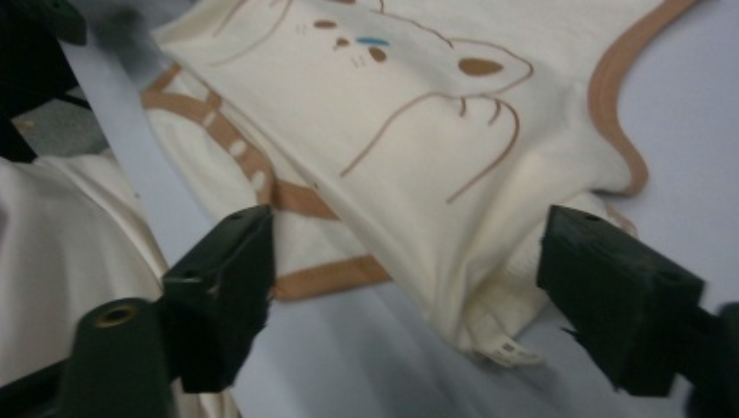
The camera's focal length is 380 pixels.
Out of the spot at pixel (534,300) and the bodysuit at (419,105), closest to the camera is the spot at pixel (534,300).
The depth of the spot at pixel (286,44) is 20.1 cm.
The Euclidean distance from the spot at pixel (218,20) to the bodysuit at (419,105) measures 16.8 cm.
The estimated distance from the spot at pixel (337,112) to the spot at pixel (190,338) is 11.9 cm.
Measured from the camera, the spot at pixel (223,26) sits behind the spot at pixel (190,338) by 17.4 cm.
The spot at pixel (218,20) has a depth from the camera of 24.3 cm.
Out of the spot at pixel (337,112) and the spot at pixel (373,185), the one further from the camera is the spot at pixel (337,112).
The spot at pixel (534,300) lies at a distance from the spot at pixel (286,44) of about 17.1 cm.
